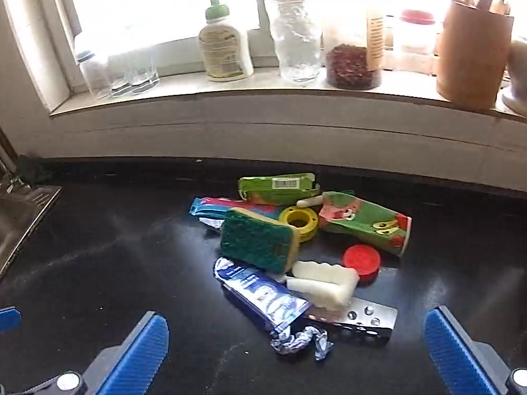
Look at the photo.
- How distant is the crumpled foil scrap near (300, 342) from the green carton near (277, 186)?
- 23.1 centimeters
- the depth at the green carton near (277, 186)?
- 46.4 centimeters
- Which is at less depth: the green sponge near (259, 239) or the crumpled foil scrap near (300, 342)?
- The crumpled foil scrap
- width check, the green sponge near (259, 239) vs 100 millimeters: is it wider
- No
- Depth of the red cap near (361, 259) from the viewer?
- 40.4 centimeters
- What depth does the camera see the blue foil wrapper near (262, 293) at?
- 36.7 centimeters
